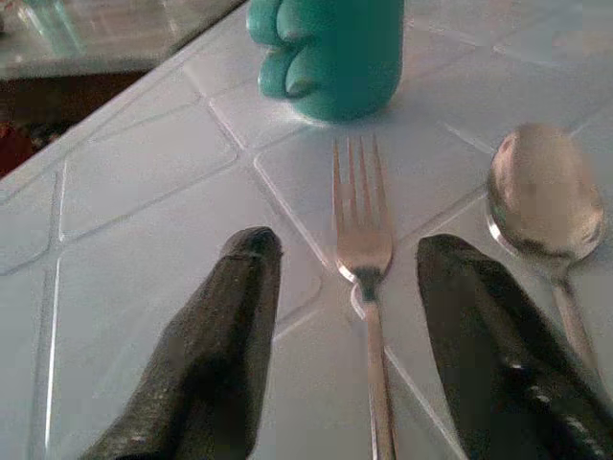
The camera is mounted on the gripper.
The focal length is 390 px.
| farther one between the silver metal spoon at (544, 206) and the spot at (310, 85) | spot at (310, 85) |
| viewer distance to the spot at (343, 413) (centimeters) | 11.1 |
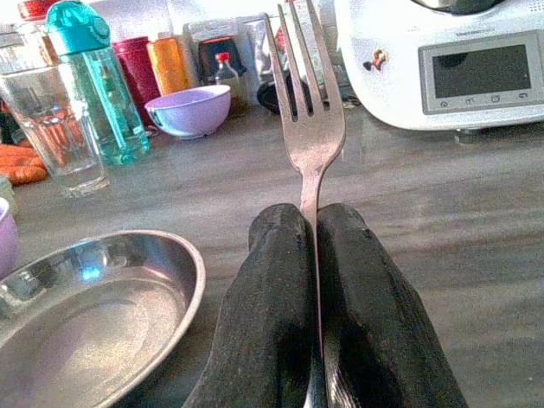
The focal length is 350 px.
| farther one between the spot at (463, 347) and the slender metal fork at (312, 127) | spot at (463, 347) |
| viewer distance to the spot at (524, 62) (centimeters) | 36.1 |
